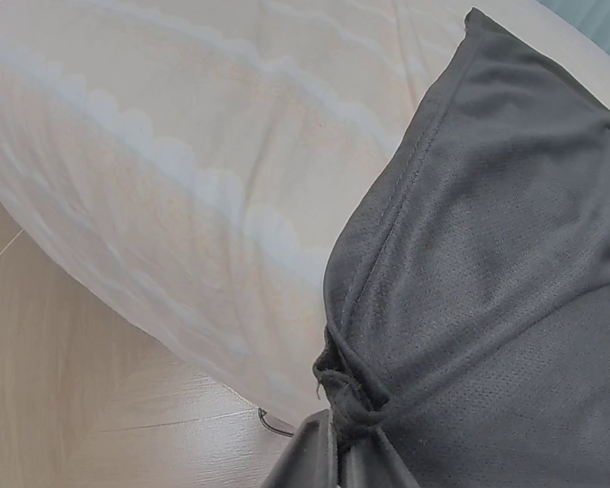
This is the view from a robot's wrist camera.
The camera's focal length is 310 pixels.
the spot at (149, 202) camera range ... 12.6 cm
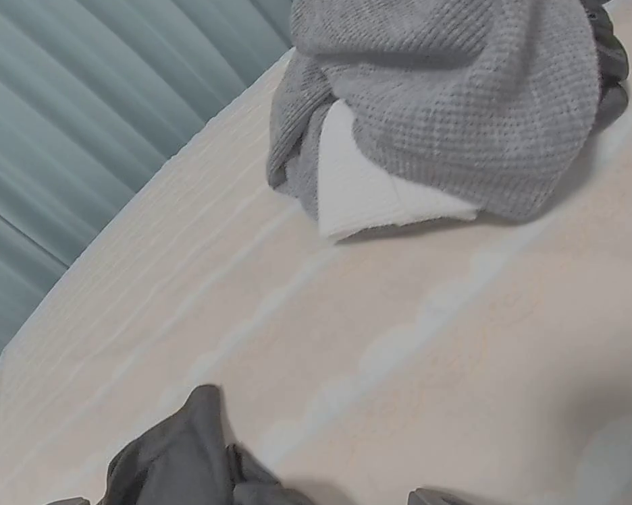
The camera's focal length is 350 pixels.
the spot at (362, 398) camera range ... 12.3 cm
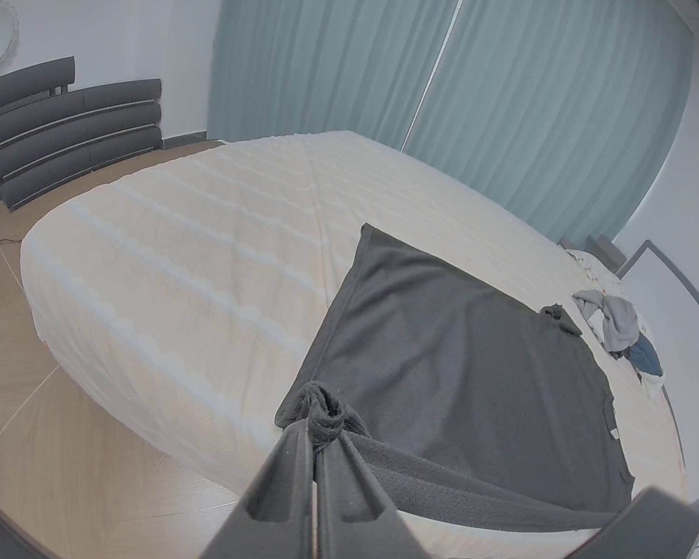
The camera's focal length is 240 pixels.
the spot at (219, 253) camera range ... 24.6 cm
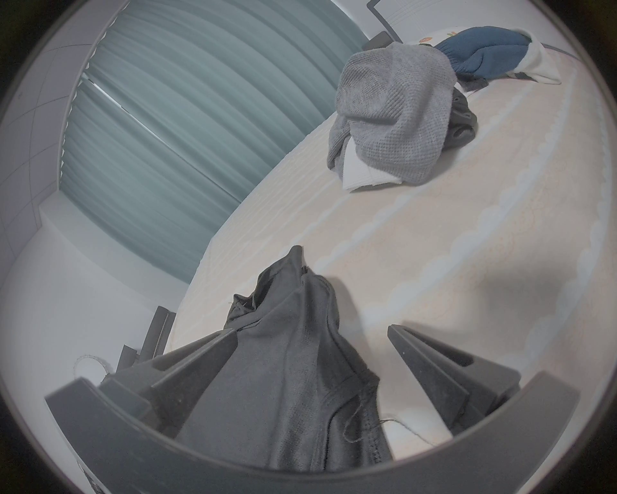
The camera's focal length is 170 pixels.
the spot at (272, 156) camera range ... 118.0 cm
